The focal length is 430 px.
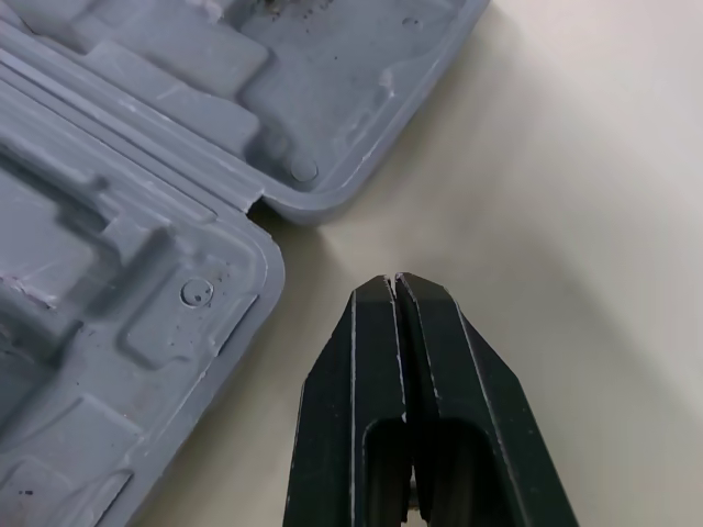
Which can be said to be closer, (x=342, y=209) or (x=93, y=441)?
(x=93, y=441)

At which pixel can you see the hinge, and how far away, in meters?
(244,192), 0.108 meters

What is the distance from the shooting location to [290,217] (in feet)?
0.37

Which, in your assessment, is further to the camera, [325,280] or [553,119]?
[553,119]

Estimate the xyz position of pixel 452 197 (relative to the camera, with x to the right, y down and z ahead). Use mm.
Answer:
(32, -20, 130)

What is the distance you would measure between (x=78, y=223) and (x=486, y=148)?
4.64 inches

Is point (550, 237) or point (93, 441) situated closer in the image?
point (93, 441)

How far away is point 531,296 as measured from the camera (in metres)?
0.12

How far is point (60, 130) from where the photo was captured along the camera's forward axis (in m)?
0.11

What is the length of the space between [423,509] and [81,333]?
0.08 meters

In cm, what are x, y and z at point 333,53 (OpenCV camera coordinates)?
(-0.5, -6.9, 14.2)

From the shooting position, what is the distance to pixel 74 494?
0.287 ft

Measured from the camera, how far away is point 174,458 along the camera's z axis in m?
0.09

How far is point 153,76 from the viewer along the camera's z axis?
0.399 ft

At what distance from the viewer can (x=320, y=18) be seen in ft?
0.48

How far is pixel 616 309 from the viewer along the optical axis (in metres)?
0.12

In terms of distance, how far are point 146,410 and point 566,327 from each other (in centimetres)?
11.0

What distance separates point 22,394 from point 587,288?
0.483 ft
